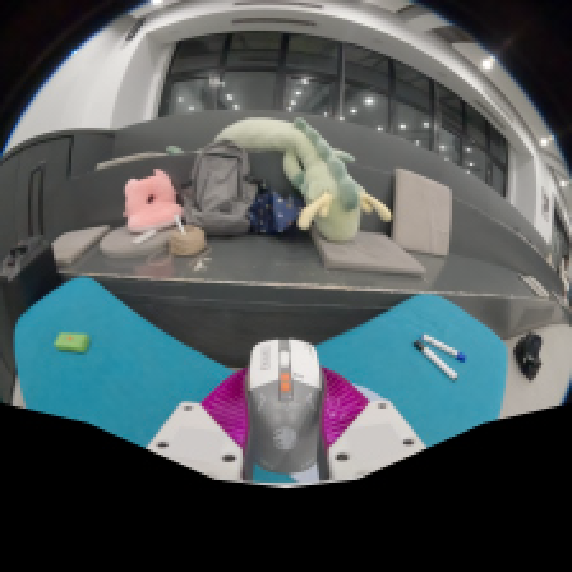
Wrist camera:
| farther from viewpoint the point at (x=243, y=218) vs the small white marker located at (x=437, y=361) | point at (x=243, y=218) |
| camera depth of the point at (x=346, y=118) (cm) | 194.3 |
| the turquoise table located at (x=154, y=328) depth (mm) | 420 |
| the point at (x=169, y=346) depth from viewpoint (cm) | 38.4 |
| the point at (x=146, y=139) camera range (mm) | 1197 |
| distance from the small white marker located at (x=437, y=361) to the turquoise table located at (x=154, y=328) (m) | 0.621 |
